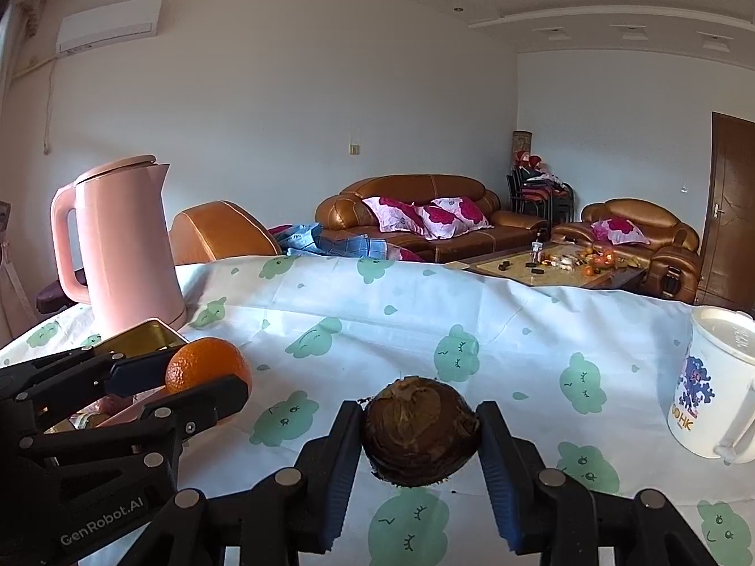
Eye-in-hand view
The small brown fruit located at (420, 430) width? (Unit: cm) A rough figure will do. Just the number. 4
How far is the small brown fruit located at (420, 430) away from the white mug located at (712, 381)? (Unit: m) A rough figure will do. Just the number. 0.22
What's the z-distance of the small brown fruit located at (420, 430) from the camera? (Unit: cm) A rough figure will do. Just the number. 10
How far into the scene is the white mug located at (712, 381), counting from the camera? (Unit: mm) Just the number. 175
